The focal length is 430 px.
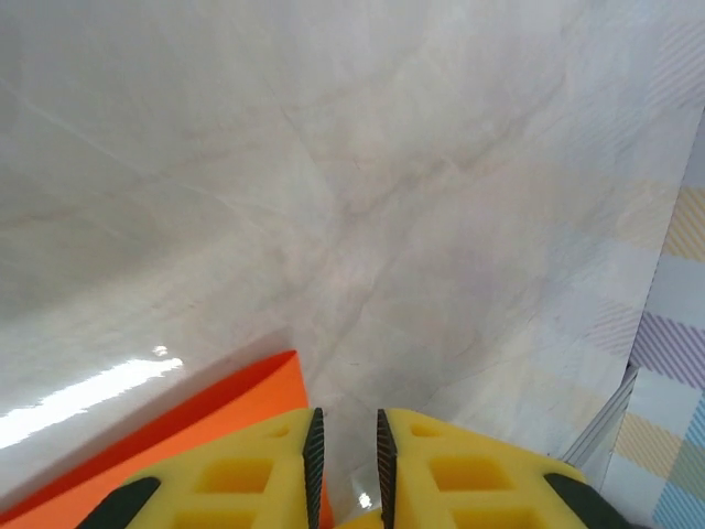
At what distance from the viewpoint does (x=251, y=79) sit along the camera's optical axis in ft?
0.363

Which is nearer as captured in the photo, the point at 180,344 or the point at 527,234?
the point at 180,344

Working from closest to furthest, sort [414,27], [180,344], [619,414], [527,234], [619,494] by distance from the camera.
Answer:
[180,344] < [414,27] < [527,234] < [619,414] < [619,494]

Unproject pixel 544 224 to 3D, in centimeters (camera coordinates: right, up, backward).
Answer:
(11.8, 2.5, -25.6)

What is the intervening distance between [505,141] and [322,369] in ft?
0.433

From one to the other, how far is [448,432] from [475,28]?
14.9cm

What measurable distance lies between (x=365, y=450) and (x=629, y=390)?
0.598m

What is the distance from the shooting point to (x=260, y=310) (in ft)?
0.446

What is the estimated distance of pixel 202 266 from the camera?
0.118m

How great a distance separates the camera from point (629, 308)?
467mm

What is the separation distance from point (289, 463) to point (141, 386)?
0.069 metres

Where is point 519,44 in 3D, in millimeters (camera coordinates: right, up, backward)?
(74, 95, -183)

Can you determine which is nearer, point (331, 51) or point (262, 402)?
point (331, 51)

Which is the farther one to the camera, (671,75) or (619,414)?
(619,414)

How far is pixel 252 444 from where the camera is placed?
2.84 inches

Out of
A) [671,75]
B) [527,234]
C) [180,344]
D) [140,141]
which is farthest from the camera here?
[671,75]

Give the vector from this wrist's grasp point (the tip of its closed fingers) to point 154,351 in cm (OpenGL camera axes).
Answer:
(-5.3, 1.2, -2.4)

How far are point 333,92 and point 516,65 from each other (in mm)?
103

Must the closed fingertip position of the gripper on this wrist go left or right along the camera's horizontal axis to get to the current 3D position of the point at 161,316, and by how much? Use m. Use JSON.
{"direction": "left", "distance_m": 0.050}

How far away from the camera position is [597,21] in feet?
0.728

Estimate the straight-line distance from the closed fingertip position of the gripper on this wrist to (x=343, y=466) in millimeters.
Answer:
115

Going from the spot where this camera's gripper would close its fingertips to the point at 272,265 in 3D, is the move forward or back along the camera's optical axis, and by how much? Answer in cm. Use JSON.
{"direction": "forward", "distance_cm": 4.1}

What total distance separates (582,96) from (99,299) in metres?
0.254

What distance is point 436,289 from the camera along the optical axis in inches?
7.83

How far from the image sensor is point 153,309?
4.43 inches

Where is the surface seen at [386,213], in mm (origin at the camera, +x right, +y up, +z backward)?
(15, 19, -160)

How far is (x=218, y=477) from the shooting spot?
6.8 centimetres
